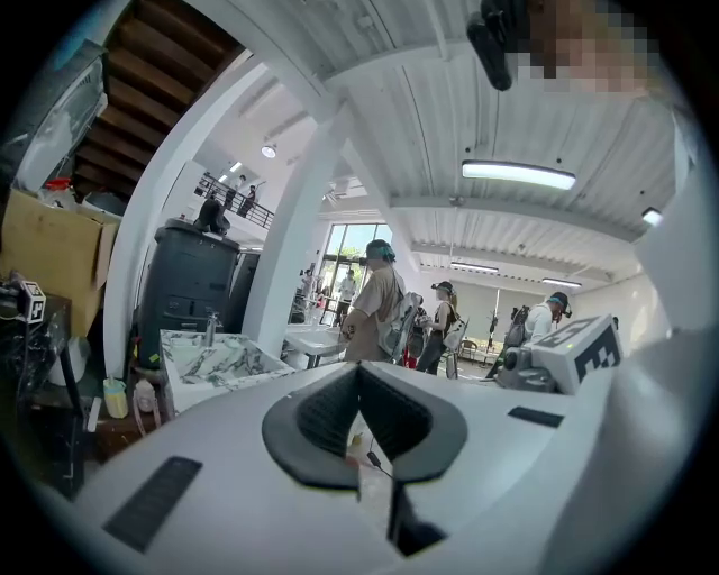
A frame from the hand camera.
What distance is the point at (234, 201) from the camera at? The image puts the point at (234, 201) at a depth of 4.60 metres.
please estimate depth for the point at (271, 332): The point at (271, 332) is at a depth of 0.99 metres.
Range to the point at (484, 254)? The range from the camera to the point at (484, 254) is 3.31 metres.
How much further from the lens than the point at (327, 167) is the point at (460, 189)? The point at (460, 189) is more remote from the camera than the point at (327, 167) by 0.73 metres.
